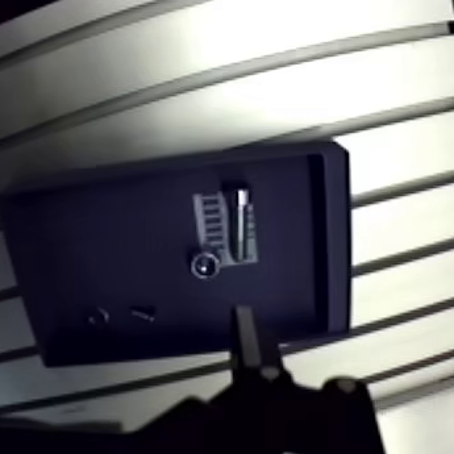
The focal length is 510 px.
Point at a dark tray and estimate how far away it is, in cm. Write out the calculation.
Position in the image: (107, 227)
Edge pixels: (17, 276), (348, 234)
Span in pixels = √((348 − 17)² + (276 − 234)²) = 334 px
Physical span ≈ 20.8 cm
Distance from the camera = focal length × physical span ÷ span in pixels = 510 × 20.8 ÷ 334 = 31.8 cm
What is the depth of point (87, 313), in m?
0.343
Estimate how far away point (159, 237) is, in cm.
32.1
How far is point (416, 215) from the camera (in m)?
0.321
